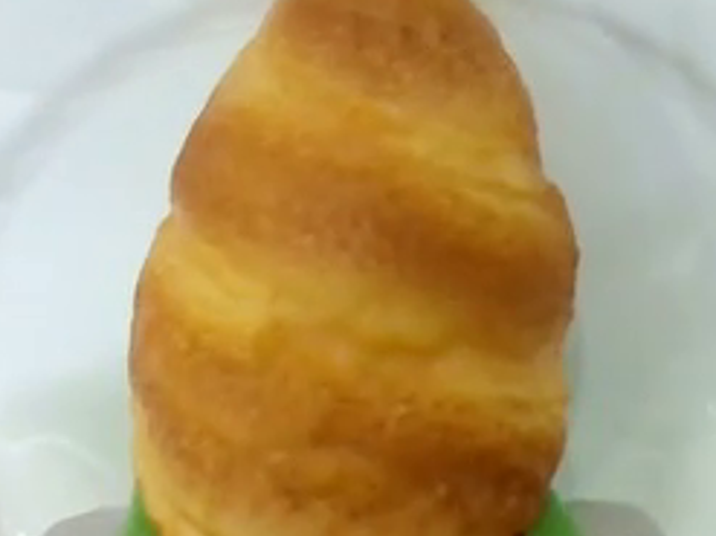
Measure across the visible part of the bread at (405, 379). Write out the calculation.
True size ≈ 4.9 cm
Edges: (127, 364), (567, 389)
Size in pixels = sqrt((567 - 127)^2 + (389 - 364)^2) = 441 px
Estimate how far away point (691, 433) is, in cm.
14.5
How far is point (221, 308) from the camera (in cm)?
10.7
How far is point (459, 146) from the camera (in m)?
0.11
